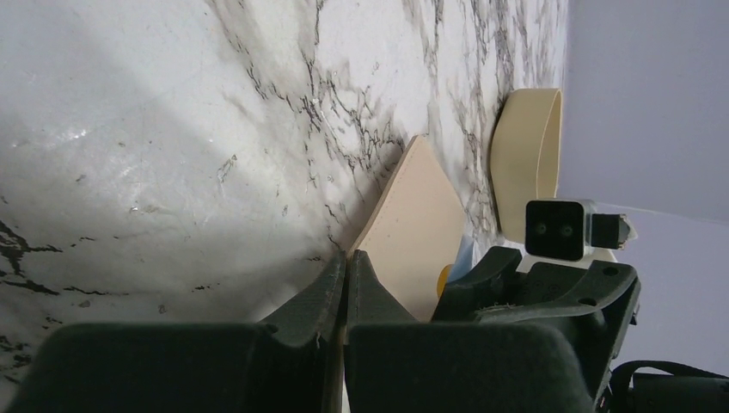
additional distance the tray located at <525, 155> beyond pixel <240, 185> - 19.6 cm
